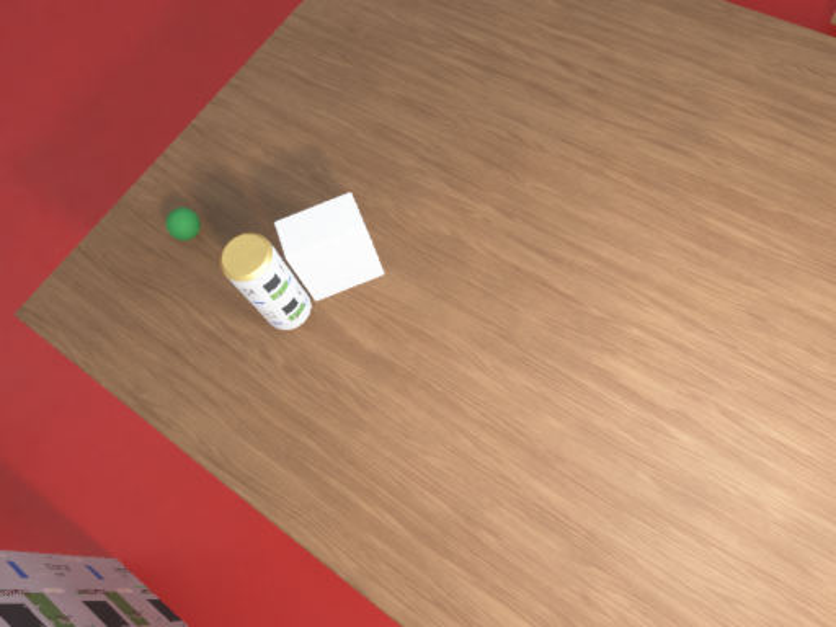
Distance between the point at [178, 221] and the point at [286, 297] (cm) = 19.8
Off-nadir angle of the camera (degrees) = 24
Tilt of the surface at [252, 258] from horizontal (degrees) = 0
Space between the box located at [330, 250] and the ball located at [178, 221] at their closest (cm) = 14.4
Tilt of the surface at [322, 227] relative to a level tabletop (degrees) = 0
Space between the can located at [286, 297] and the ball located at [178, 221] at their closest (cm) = 13.1
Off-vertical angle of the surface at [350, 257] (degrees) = 0
